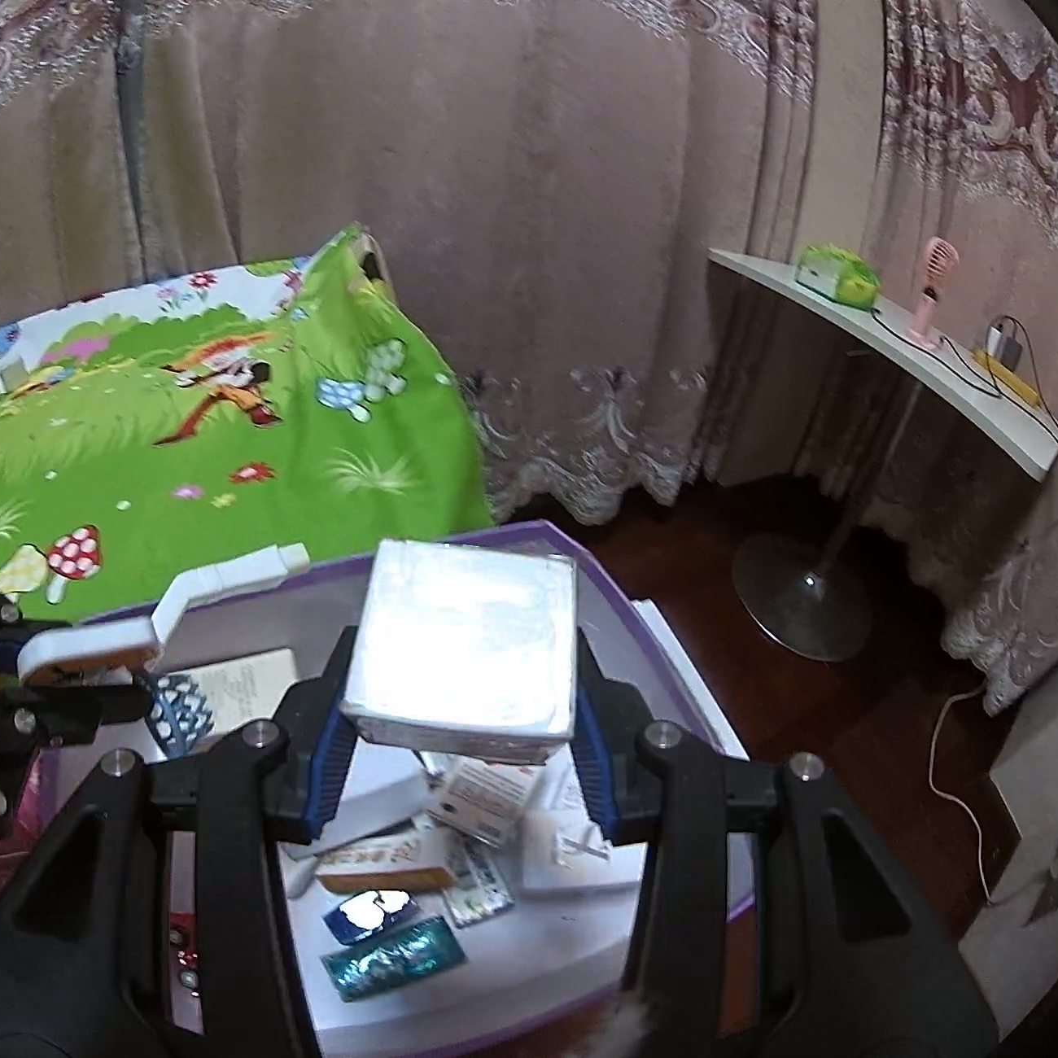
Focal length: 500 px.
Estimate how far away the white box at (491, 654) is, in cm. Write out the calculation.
True span ~ 4.3 cm
Edge pixels: (355, 639), (576, 664)
Span in the image = sqrt((576 - 355)**2 + (664 - 639)**2) = 222 px
Distance from the camera = focal length * true span / span in the image = 500 * 4.3 / 222 = 9.7 cm
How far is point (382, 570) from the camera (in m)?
0.104
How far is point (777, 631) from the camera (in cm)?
93.8
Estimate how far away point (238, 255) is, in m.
0.659
